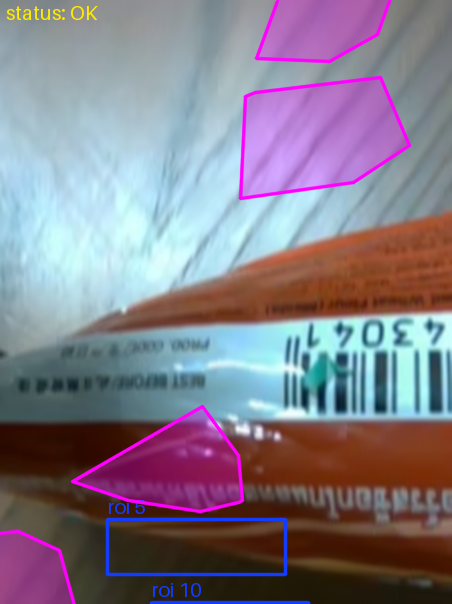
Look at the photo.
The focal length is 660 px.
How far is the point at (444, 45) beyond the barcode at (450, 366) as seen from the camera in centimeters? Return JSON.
{"result_cm": 9.5}

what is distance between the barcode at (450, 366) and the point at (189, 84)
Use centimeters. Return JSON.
{"result_cm": 13.3}

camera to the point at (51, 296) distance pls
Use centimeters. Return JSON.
{"result_cm": 17.0}

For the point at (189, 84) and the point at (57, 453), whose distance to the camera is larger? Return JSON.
{"result": "point at (189, 84)"}

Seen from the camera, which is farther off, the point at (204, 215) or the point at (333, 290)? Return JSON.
{"result": "point at (204, 215)"}

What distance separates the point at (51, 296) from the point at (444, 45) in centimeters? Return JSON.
{"result_cm": 10.8}

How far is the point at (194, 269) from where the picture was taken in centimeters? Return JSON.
{"result_cm": 15.8}

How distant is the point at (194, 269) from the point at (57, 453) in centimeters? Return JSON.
{"result_cm": 9.8}

